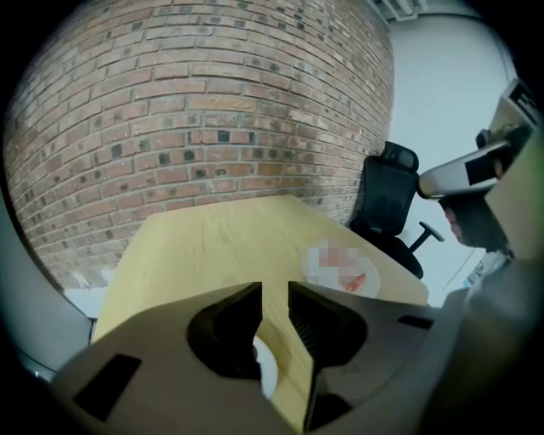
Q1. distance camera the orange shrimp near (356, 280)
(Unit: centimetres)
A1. 19.7

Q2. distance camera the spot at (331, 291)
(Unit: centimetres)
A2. 7.3

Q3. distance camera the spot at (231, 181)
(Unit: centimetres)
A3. 47.4

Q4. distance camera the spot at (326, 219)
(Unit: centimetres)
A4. 40.9

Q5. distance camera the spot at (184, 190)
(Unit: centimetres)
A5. 40.7

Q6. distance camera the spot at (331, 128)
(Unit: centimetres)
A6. 54.5

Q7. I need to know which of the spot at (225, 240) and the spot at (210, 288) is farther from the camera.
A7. spot at (225, 240)

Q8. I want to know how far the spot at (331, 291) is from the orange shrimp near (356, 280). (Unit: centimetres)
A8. 18.0

